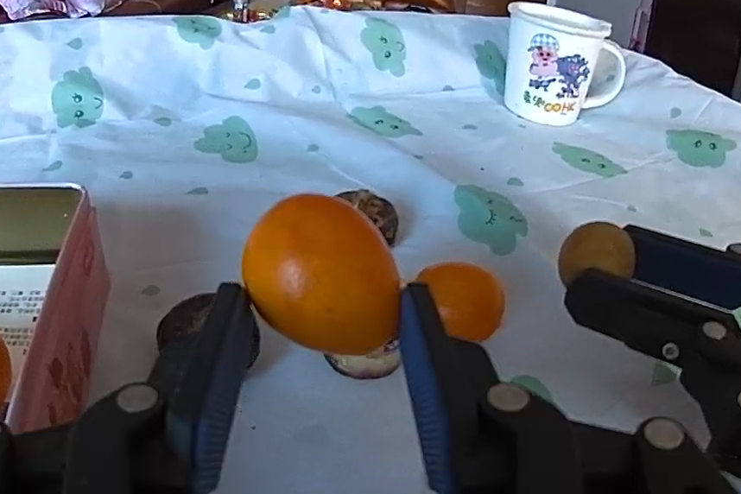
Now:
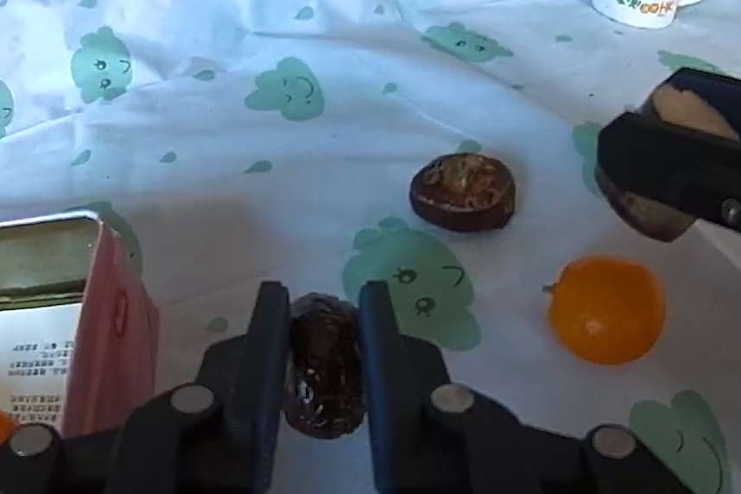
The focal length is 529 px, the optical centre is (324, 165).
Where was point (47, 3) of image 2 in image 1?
[39, 38]
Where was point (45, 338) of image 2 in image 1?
[14, 287]
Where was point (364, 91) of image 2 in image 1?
[291, 147]
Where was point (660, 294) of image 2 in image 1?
[499, 292]
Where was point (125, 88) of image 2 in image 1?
[95, 120]
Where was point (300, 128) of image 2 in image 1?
[236, 168]
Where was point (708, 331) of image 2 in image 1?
[550, 336]
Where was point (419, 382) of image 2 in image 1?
on the gripper
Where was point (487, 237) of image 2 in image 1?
hidden
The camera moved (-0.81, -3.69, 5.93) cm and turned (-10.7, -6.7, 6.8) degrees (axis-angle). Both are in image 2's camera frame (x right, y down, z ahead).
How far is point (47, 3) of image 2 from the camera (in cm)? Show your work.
In image 1: (39, 38)
Lens distortion: too large to triangulate
Estimated depth ~ 34.1 cm
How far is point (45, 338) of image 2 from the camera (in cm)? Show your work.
In image 1: (14, 287)
Lens distortion: too large to triangulate
Estimated depth ~ 17.5 cm
